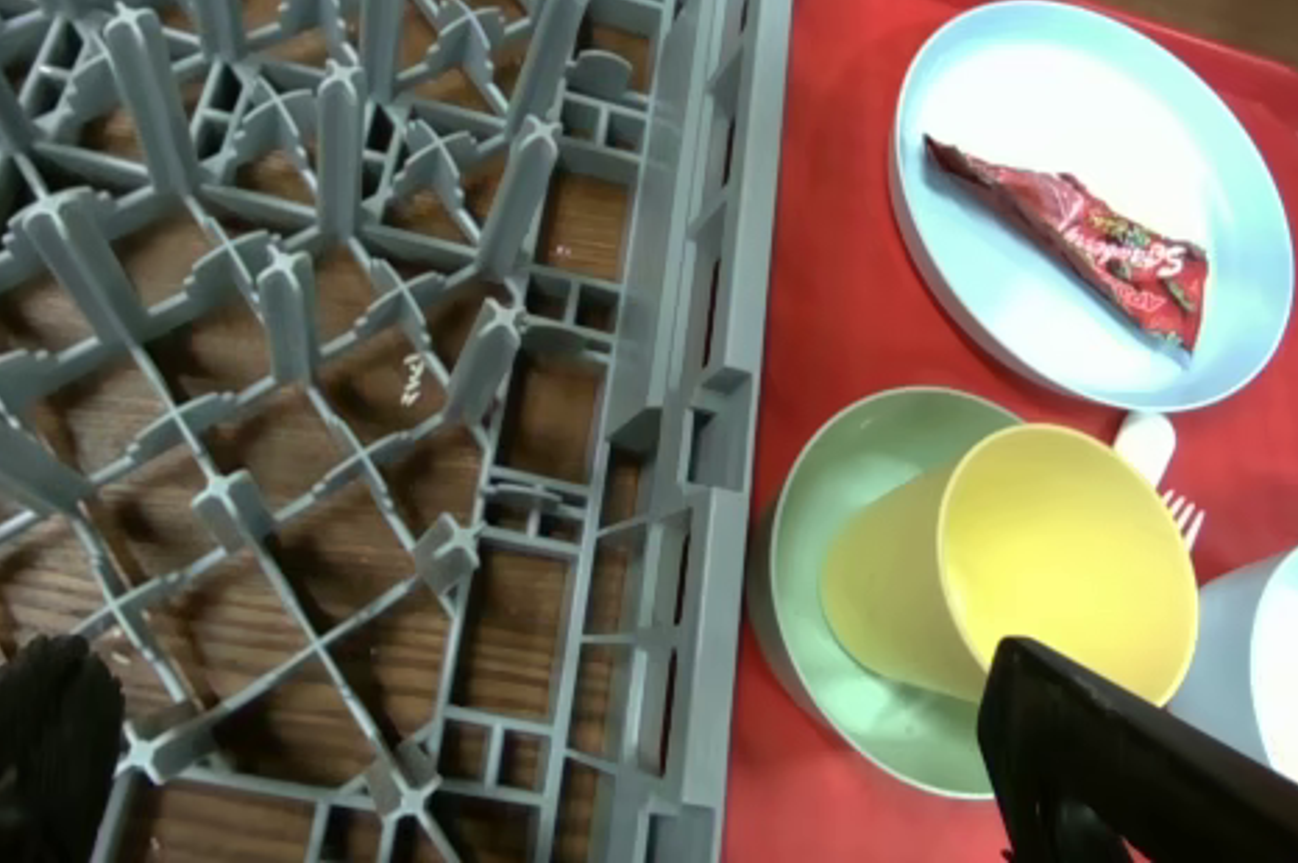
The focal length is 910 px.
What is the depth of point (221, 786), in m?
0.249
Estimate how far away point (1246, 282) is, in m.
0.375
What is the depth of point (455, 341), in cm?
30.4
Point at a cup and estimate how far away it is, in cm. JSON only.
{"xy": [1023, 544], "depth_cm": 27.2}
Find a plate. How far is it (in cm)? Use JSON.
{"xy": [1040, 84], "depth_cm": 39.4}
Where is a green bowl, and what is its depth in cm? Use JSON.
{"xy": [903, 432], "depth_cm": 30.1}
